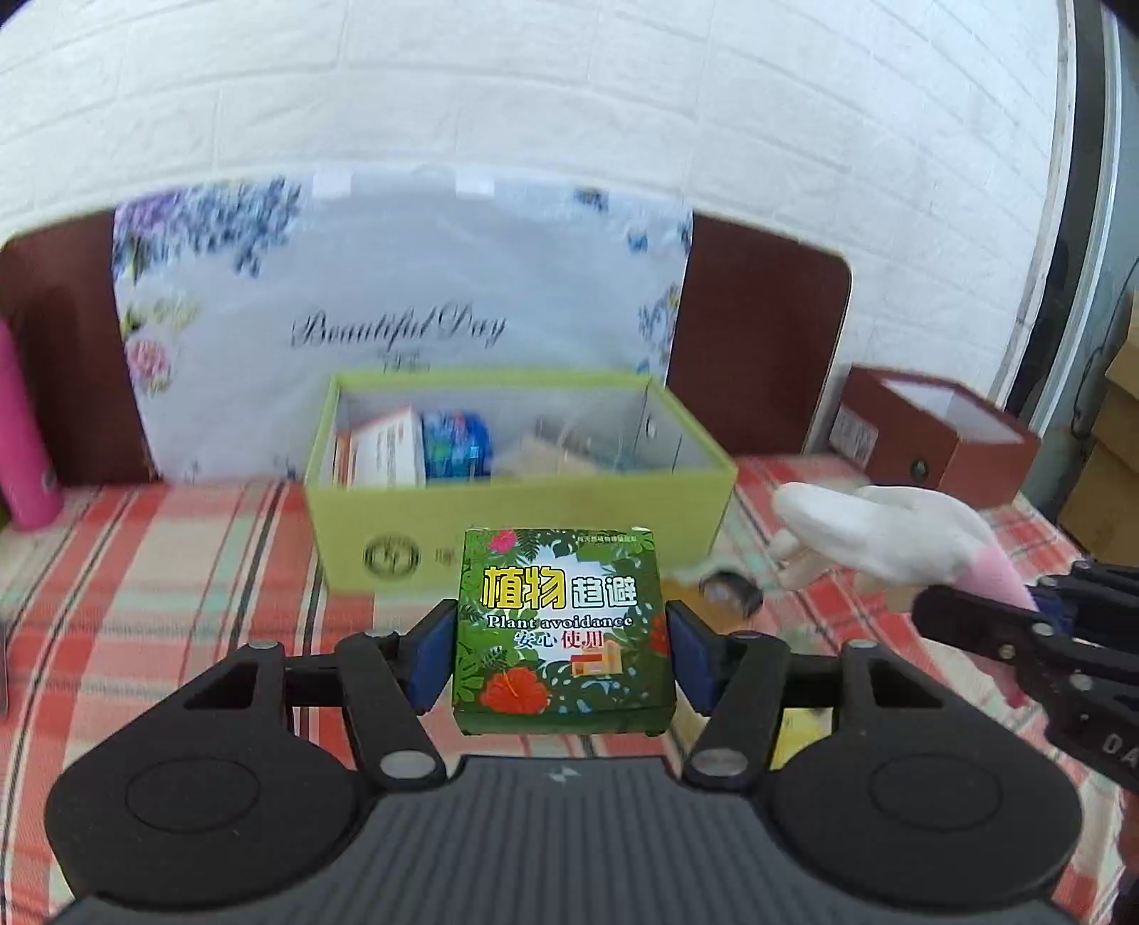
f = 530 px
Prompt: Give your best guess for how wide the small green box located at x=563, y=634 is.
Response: 5.5 cm or so.

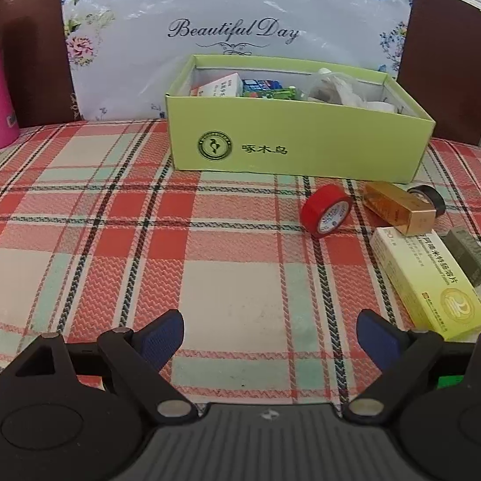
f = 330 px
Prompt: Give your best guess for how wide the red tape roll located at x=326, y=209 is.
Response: 4.6 cm or so.

